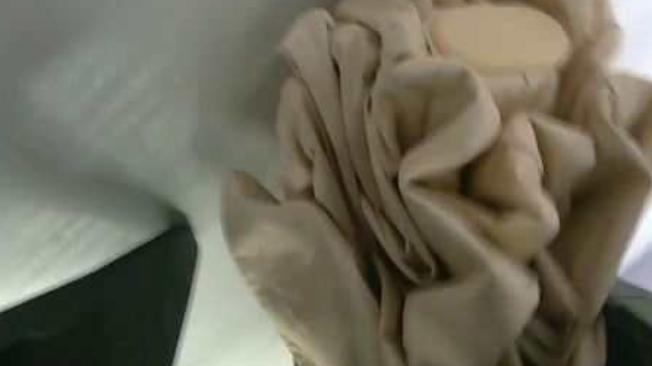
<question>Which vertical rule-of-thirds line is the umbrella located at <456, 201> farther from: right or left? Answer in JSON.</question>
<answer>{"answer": "left"}</answer>
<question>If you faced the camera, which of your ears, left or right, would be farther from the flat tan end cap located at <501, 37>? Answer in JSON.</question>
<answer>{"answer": "right"}</answer>
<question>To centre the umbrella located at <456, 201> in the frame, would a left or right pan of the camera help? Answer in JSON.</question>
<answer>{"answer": "right"}</answer>
